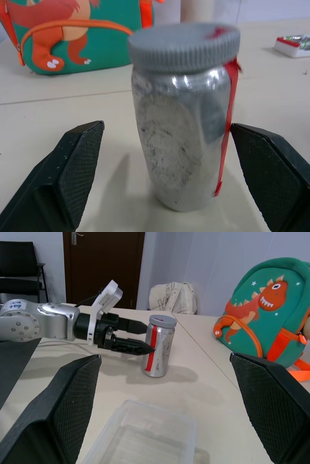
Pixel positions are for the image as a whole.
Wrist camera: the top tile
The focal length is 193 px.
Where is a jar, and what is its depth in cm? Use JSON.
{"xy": [181, 140], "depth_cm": 8.7}
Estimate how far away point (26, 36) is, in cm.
28.1
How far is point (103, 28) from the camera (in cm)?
30.3
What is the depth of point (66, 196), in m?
0.061
